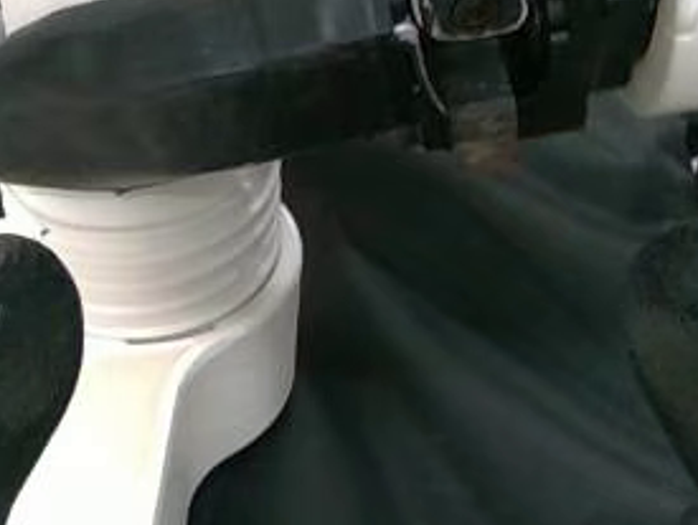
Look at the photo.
camera to the spot at (361, 125) distance pls
[cm] 12.2 cm
What depth does the camera see the spot at (62, 128) at, in cm? 12.2 cm
what depth is the spot at (234, 447) at
[cm] 19.6 cm
